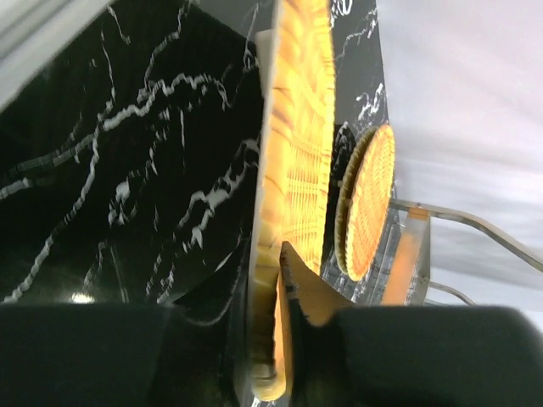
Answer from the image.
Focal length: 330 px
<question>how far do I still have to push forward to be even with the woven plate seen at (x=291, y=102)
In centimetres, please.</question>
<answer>1.5</answer>
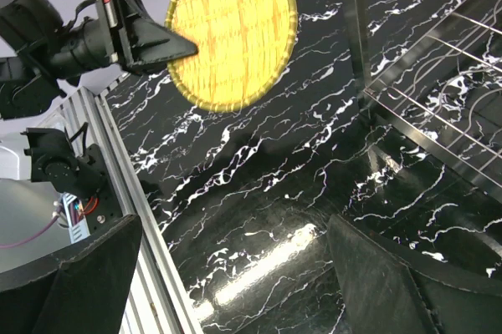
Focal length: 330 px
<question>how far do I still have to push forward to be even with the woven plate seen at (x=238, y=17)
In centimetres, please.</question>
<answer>29.7</answer>
